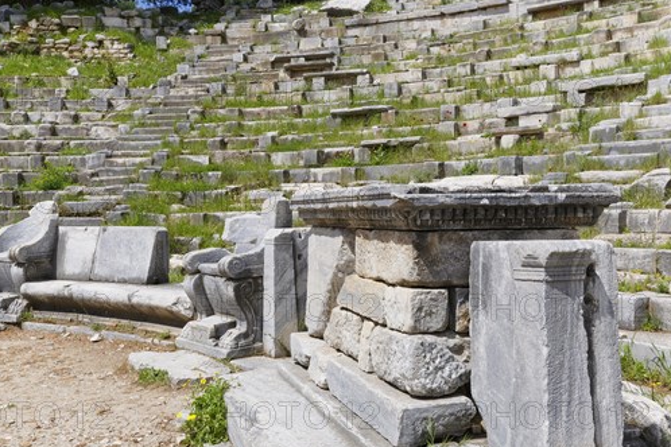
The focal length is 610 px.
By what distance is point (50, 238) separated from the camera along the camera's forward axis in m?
7.54

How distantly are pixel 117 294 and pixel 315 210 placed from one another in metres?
3.82

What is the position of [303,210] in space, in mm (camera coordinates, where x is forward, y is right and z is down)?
(3745, -194, -78)

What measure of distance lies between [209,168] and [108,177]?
2.04 m

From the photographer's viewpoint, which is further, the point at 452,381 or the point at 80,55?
the point at 80,55

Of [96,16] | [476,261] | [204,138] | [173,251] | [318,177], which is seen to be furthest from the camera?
[96,16]

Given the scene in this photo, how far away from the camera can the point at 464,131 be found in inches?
461

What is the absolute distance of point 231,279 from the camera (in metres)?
5.25

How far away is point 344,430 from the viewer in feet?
9.25

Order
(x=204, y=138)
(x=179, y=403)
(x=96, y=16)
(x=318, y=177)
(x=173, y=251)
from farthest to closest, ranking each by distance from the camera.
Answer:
(x=96, y=16) → (x=204, y=138) → (x=318, y=177) → (x=173, y=251) → (x=179, y=403)

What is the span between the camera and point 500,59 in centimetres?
1415

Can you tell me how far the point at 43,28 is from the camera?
19.6 metres

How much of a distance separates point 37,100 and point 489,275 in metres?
15.7

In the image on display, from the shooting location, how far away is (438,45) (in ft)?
53.0

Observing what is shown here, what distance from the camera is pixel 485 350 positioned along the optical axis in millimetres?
2476

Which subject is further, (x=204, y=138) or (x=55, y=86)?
(x=55, y=86)

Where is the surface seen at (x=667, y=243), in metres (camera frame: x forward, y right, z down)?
(5.90, 3.18, 0.19)

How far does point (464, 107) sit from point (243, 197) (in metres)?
4.84

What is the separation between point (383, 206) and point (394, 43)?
1514 cm

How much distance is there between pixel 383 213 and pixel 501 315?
718 millimetres

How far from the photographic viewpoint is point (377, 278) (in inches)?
119

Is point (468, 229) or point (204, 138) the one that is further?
point (204, 138)

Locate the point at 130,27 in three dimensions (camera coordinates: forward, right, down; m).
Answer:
(20.47, -6.85, -6.53)
